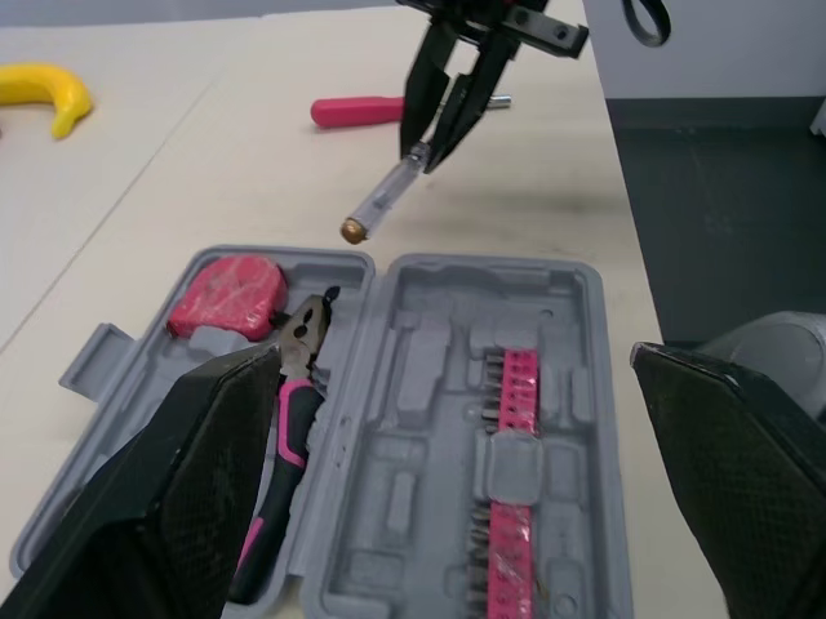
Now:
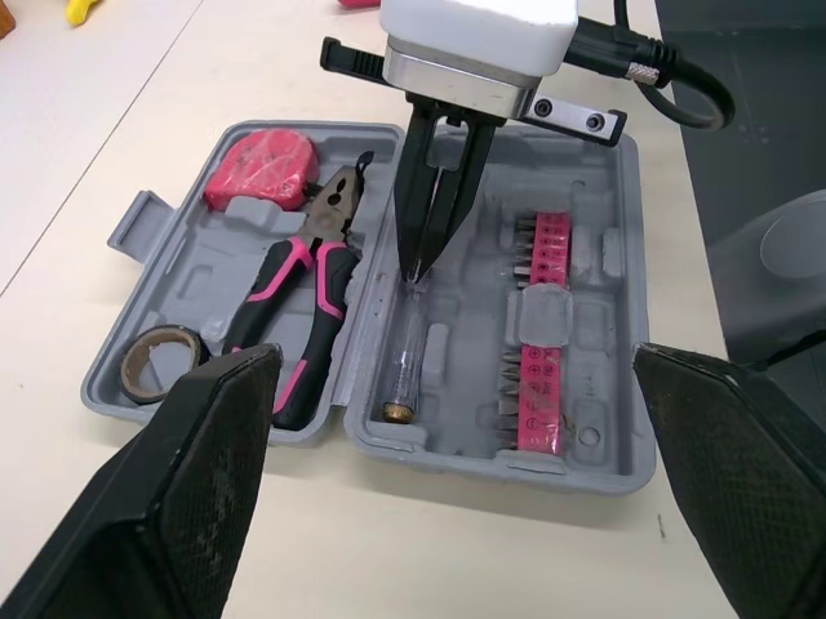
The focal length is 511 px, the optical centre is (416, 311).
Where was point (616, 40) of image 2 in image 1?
moved
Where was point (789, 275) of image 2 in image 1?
hidden
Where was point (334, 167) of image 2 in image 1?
[303, 293]
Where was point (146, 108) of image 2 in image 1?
[118, 225]
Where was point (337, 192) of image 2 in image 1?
[304, 324]
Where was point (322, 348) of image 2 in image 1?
[280, 502]
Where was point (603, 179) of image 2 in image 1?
[570, 311]
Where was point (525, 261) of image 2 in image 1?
[494, 402]
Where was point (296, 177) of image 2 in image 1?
[262, 306]
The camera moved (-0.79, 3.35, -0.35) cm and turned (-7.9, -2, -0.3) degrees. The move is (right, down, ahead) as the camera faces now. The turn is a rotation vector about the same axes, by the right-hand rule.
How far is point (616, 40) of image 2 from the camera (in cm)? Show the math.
Match in image 1: it moved, so can't triangulate
Depth ≈ 14.1 cm
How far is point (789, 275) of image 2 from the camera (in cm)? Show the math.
Match in image 1: hidden, so can't triangulate
Depth ≈ 32.6 cm
